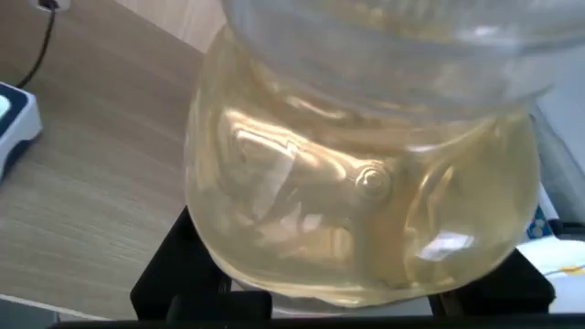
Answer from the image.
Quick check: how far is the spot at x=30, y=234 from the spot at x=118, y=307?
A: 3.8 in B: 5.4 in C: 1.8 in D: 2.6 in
B
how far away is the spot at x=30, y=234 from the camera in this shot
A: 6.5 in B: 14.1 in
B
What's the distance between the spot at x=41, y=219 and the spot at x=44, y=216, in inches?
0.2 in.
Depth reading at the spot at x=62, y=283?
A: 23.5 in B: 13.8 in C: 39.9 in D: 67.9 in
B
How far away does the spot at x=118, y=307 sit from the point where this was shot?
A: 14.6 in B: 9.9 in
A
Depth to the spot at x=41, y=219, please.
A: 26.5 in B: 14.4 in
B
